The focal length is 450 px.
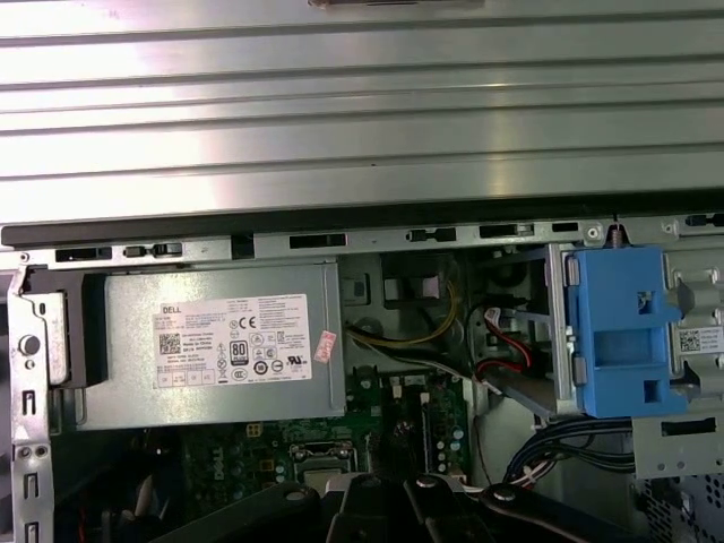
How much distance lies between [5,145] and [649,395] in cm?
50.3

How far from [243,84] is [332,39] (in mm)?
87

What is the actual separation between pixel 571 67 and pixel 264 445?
420mm

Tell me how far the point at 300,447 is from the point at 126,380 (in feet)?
0.57

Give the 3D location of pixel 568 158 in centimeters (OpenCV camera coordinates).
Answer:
(18.2, -10.4, 39.2)

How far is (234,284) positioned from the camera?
0.730 ft

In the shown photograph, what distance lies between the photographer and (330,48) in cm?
38.9

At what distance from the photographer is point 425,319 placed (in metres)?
0.37

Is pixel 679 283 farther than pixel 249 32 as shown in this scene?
No

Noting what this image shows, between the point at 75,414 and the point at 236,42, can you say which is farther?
the point at 236,42

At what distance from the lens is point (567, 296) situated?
0.22m

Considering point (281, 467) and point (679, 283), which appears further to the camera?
point (281, 467)

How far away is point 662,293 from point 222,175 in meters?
0.33

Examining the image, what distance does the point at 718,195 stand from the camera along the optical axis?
0.22m

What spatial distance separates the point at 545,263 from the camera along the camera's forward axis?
0.24 meters

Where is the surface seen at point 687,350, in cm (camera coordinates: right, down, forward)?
(16.4, 3.7, 22.3)

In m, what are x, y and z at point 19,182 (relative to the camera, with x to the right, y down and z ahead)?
(-0.292, -0.080, 0.377)

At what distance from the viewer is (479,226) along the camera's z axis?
21.7cm

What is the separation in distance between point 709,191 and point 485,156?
0.20 metres

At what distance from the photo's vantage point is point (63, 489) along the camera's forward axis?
21.7 cm

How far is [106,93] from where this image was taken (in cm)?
38.1

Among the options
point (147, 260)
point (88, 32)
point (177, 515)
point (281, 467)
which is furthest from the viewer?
point (88, 32)

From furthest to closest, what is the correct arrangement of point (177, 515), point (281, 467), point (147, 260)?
point (281, 467) > point (177, 515) > point (147, 260)
